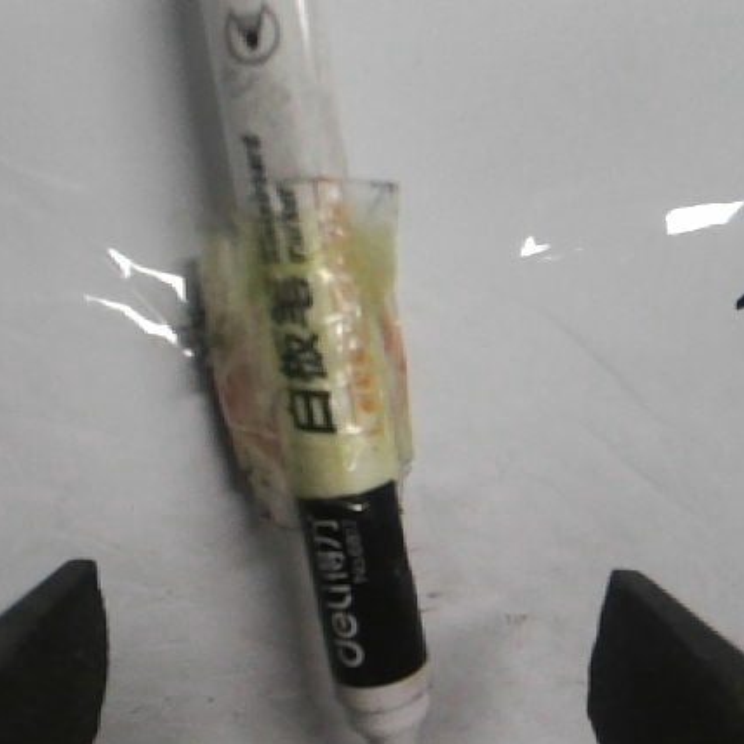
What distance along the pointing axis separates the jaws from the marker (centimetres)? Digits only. 1.2
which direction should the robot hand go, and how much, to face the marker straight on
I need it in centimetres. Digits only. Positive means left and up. [+0.1, +2.2]
